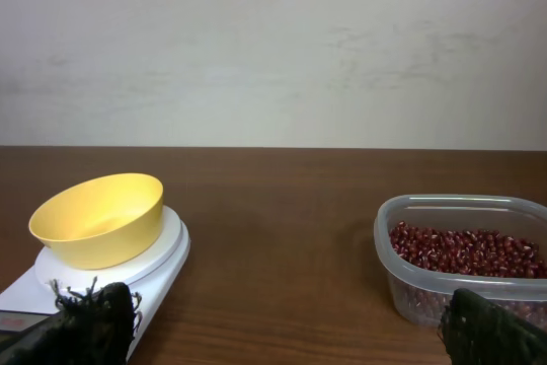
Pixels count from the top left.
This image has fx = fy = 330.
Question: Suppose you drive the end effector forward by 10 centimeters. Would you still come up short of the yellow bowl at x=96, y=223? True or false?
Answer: True.

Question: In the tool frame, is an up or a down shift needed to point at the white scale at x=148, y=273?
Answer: In the gripper's own frame, the vertical direction toward the white scale at x=148, y=273 is down.

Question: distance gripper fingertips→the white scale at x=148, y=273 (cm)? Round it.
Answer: Around 26 centimeters, I'd say.

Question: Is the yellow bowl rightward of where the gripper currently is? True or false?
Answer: False.

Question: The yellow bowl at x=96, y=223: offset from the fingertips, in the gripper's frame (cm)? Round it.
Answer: The gripper should go 22 centimeters left, 12 centimeters down and 24 centimeters forward.

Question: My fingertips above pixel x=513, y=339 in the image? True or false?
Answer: True.

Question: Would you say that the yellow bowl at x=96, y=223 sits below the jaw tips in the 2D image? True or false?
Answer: False.

